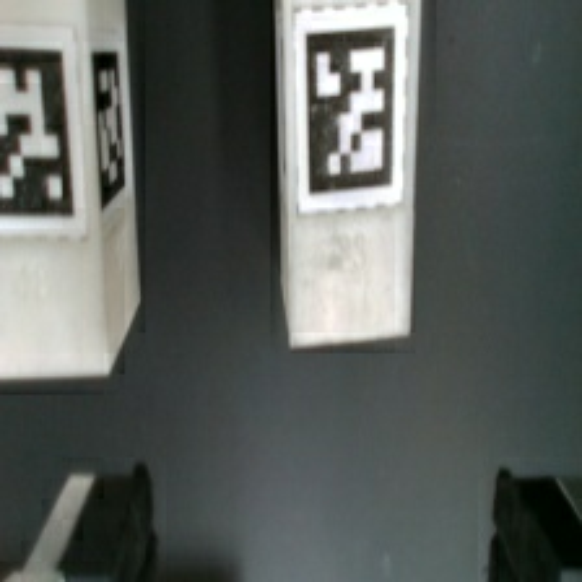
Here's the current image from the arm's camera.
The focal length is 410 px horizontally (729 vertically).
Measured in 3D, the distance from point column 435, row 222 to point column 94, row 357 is 10.0 cm.
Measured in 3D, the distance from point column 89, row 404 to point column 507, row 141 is 14.0 cm.
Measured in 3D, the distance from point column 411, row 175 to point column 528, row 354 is 7.7 cm.
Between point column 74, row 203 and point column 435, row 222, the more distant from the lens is point column 435, row 222.
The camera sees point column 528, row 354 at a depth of 14.4 cm.
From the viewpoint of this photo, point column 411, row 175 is 9.6 cm away.
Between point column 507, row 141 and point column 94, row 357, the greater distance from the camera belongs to point column 507, row 141.
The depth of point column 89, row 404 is 13.0 cm.
